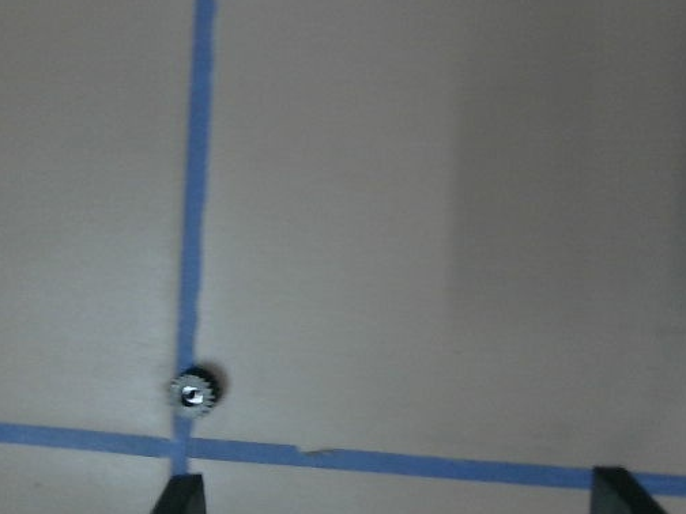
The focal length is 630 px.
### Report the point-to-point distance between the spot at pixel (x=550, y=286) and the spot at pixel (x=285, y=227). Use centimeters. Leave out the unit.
13.0

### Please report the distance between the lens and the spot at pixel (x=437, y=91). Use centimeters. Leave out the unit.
29.5

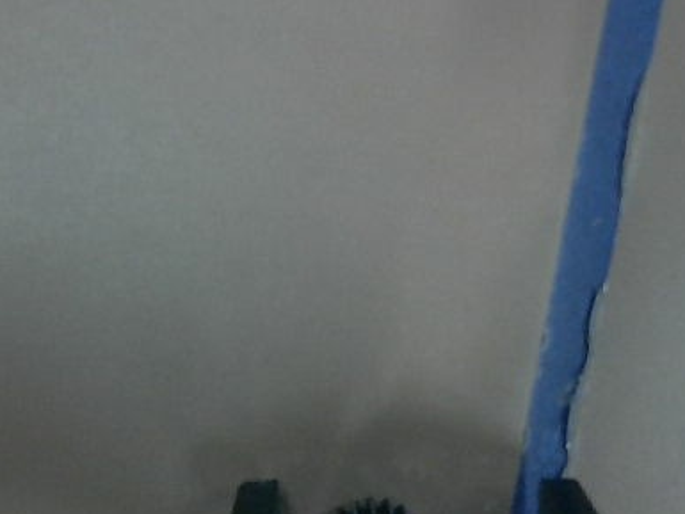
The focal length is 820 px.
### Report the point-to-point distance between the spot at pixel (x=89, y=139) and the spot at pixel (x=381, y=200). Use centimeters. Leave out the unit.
5.3

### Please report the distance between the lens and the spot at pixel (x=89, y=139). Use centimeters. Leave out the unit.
14.5

